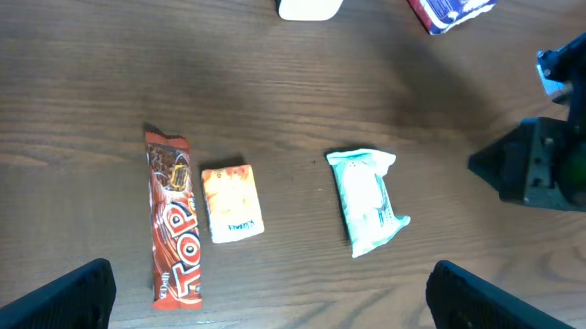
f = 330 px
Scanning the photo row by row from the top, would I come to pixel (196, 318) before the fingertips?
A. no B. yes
A
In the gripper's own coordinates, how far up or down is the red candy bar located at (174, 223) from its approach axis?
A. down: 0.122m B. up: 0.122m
A
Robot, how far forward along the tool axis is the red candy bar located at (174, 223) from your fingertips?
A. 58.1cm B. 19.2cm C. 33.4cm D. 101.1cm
B
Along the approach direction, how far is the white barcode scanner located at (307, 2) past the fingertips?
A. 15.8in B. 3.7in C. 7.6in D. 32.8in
A
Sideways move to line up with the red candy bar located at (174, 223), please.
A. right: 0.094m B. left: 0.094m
B
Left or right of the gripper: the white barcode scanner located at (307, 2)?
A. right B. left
A
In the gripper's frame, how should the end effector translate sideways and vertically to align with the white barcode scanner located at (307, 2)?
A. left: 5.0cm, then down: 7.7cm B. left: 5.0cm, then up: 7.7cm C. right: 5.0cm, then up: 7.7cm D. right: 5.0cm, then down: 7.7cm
C
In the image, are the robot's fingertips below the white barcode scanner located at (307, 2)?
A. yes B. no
A
